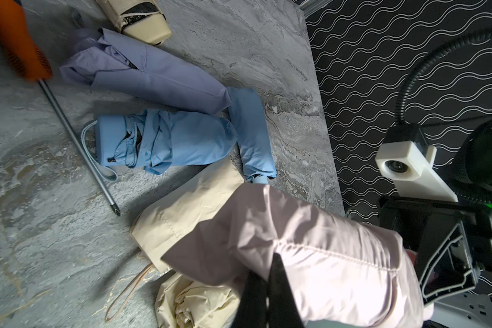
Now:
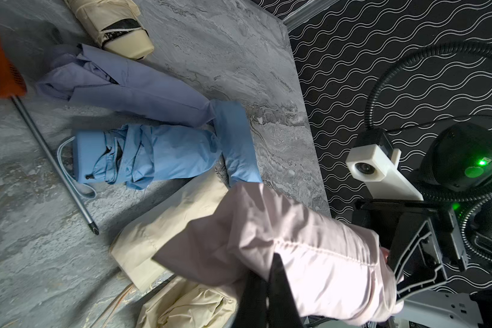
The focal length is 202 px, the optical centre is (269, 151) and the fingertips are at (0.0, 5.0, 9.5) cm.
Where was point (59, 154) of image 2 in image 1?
[83, 137]
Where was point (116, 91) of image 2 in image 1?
[135, 76]
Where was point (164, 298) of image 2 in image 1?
[180, 279]
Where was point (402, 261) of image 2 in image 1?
[430, 265]
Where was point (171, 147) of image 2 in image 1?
[187, 133]
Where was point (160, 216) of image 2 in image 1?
[177, 200]
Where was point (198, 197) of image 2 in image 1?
[213, 183]
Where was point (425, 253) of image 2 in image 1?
[454, 257]
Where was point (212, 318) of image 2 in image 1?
[226, 301]
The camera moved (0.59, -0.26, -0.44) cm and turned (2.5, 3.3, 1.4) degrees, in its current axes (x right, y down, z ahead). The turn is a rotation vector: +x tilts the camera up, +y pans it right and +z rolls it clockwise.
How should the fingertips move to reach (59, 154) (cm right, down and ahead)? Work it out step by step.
Same point in image 1: (83, 137)
Lens distortion: small
Without the rotation = (83, 137) rotated by (-2.5, -3.3, -1.4) degrees = (60, 150)
Shift in y = 150 − 154 = -4 px, too small to triangulate
Depth by eye ≈ 20.3 cm
Right of the camera = (x − centre x) × depth ÷ focal length = (59 − 269) × 20.3 ÷ 202 = -21.1 cm
Down from the camera = (y − centre y) × depth ÷ focal length = (154 − 151) × 20.3 ÷ 202 = 0.3 cm
Offset = (right, down, depth) − fingertips = (-21.1, 0.3, 20.3) − (0.0, 5.0, 9.5) = (-21.1, -4.7, 10.8) cm
Between the fingers? no
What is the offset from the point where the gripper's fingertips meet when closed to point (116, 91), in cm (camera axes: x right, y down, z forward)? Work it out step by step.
Same point in image 1: (135, 76)
Lens distortion: small
Without the rotation = (135, 76) rotated by (-2.5, -3.3, -1.4) degrees = (118, 87)
Shift in y = 87 − 91 = -4 px, too small to triangulate
Depth by eye ≈ 22.3 cm
Right of the camera ≈ -17.0 cm
Down from the camera ≈ -6.2 cm
Offset = (right, down, depth) − fingertips = (-17.0, -6.2, 22.3) − (0.0, 5.0, 9.5) = (-17.0, -11.2, 12.8) cm
Between the fingers? no
